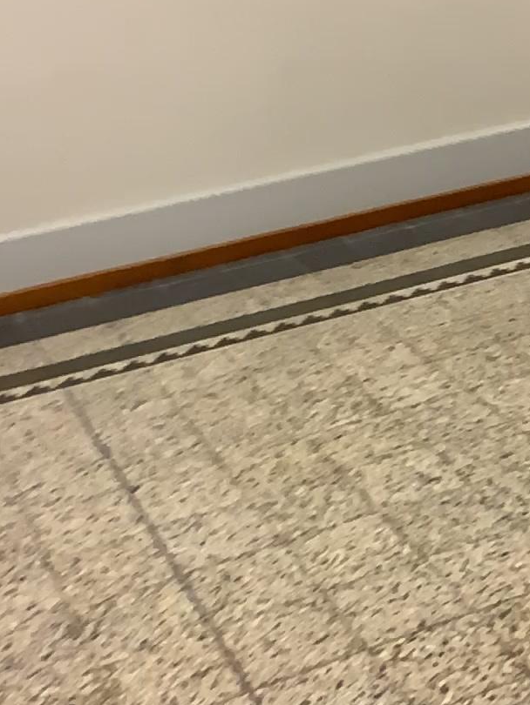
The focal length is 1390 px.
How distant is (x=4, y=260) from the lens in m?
4.06

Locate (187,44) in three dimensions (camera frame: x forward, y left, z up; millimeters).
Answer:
(4065, 222, 895)

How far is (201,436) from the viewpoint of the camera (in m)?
3.11

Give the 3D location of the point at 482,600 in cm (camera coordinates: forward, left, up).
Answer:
(237, -37, -43)

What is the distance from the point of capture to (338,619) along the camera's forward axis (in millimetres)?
2383

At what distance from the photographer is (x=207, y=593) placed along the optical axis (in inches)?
99.1

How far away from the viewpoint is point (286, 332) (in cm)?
361

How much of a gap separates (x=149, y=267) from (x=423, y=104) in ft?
3.35

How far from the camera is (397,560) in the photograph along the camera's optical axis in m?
2.53

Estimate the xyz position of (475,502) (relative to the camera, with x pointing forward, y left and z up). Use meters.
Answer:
(2.69, -0.41, -0.29)

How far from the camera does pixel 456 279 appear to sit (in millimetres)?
3818

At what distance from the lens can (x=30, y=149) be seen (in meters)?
4.02

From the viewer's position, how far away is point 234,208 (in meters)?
4.25
